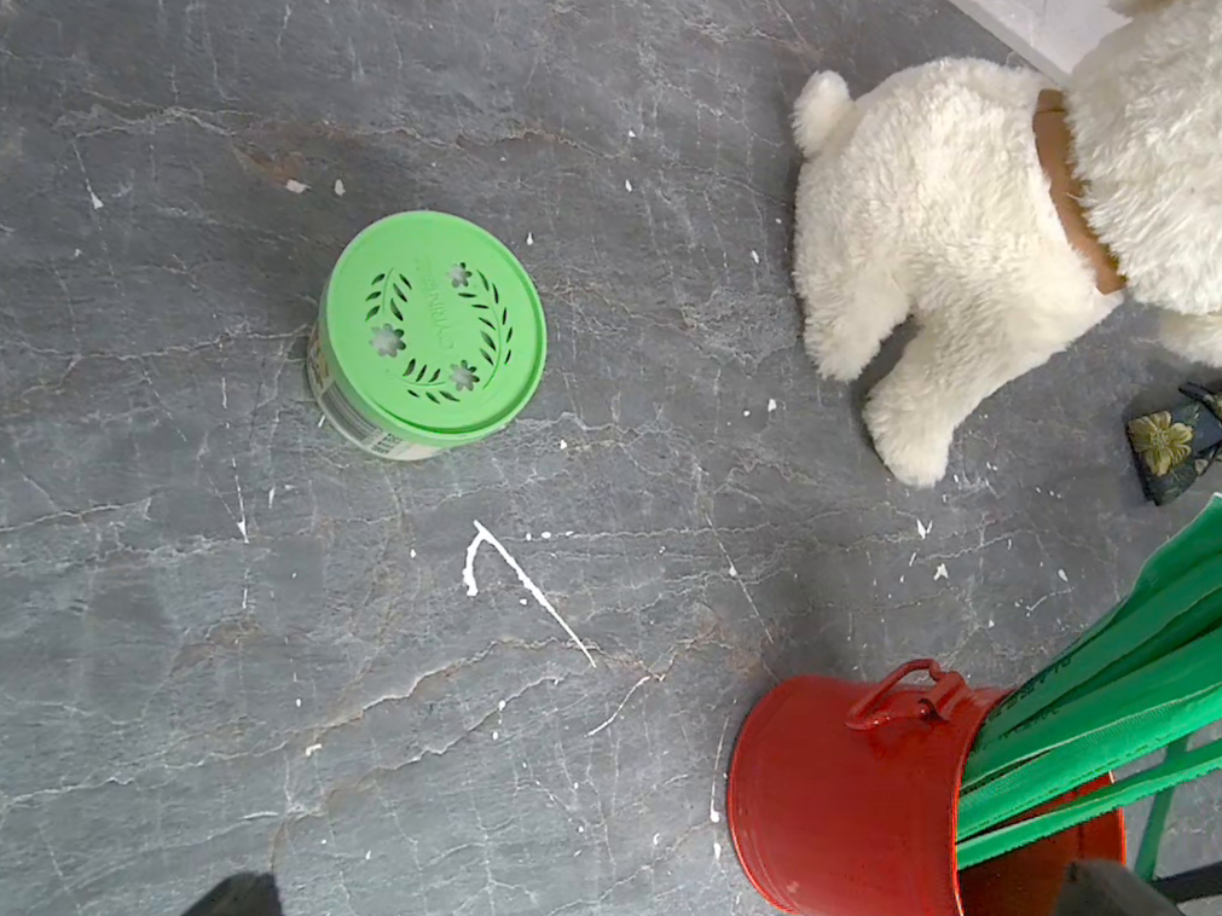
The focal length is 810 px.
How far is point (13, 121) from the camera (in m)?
0.24
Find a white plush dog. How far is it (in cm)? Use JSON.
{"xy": [1210, 172], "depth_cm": 28.6}
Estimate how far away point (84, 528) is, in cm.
23.1
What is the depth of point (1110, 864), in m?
0.09
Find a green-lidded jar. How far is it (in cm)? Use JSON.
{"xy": [428, 332], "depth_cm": 24.3}
